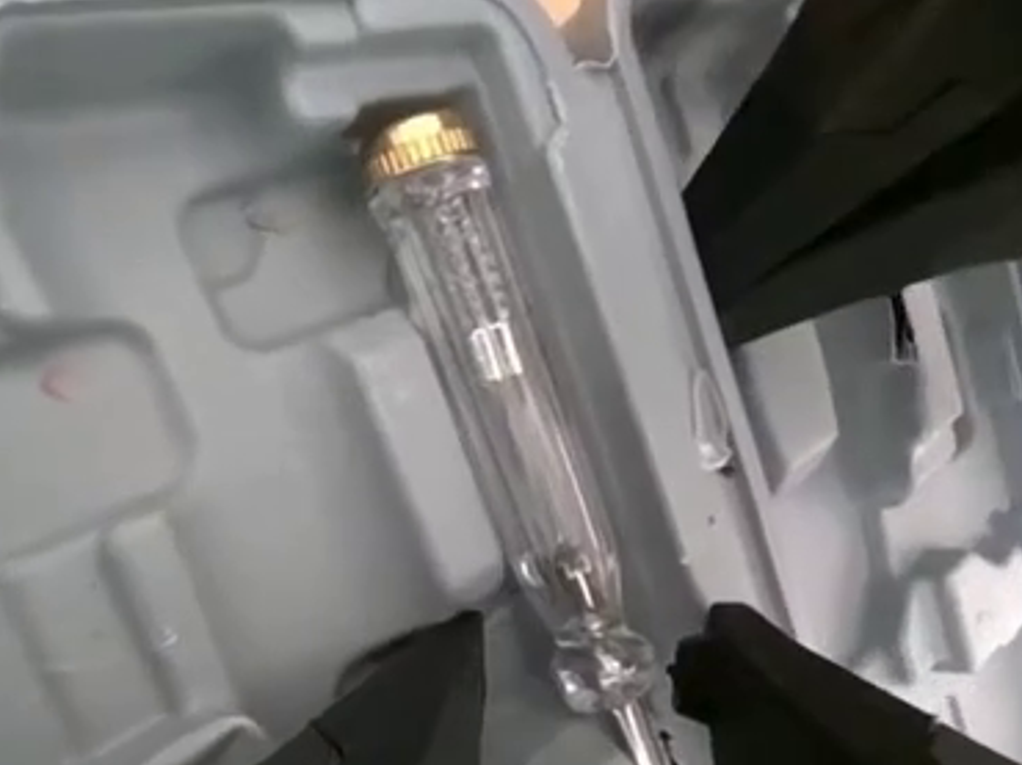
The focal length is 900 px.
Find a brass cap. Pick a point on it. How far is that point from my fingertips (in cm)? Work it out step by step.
Where the fingertips would meet: pixel (591, 644), depth ≈ 10.9 cm
Brass cap: pixel (423, 139), depth ≈ 9.3 cm
Forward = object depth − fingertip depth = 9.3 − 10.9 = -1.6 cm
Right of the fingertips ≈ -1.9 cm
Down from the fingertips ≈ -5.5 cm
Distance = √(forward² + right² + down²) = √((-1.6)² + (-1.9)² + (-5.5)²) = 6.0 cm
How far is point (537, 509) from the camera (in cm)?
10.4
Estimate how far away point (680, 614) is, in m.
0.11
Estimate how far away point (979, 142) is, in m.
0.11
